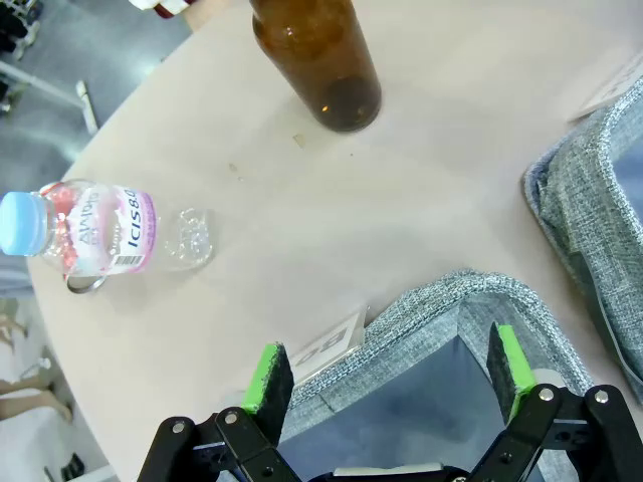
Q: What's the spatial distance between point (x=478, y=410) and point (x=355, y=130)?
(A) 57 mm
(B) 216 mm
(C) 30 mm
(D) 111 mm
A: (B) 216 mm
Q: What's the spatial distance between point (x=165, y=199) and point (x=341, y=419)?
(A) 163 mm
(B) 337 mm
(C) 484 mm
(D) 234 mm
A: (D) 234 mm
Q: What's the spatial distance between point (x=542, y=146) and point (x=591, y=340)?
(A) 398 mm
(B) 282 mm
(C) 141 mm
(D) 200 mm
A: (C) 141 mm
